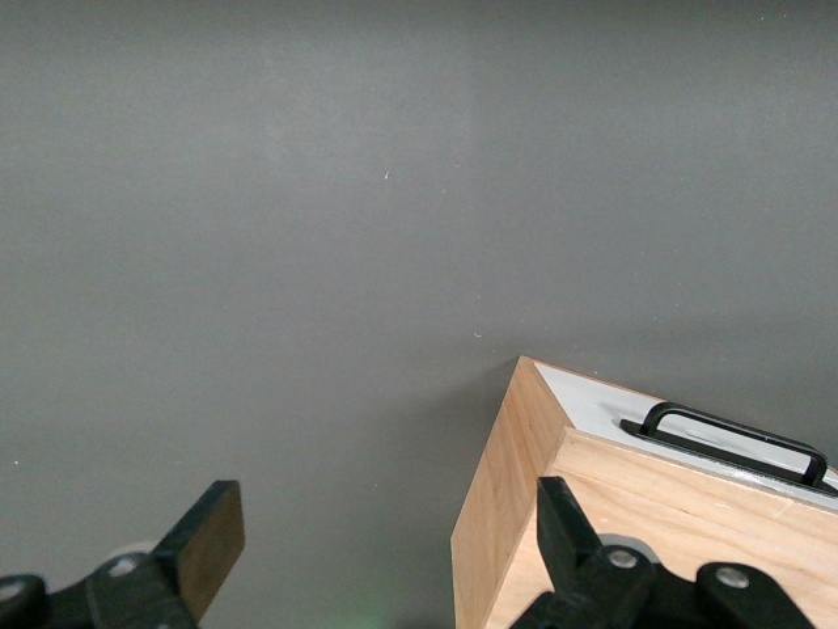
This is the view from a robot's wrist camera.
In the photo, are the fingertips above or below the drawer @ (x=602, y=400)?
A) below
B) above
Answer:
A
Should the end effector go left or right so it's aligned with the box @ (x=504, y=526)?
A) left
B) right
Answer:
B
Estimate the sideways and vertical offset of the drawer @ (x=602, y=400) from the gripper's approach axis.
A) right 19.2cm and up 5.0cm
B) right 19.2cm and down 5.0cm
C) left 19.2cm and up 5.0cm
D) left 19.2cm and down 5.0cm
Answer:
B
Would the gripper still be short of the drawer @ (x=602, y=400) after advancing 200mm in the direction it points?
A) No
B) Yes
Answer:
B
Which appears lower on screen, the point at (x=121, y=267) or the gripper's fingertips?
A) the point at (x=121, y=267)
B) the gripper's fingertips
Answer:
B
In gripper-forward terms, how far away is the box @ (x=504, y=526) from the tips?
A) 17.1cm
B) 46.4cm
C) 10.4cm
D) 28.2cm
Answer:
D
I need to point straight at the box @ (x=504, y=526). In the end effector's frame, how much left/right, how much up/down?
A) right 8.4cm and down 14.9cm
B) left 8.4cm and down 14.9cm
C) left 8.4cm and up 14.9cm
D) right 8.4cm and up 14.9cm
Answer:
A
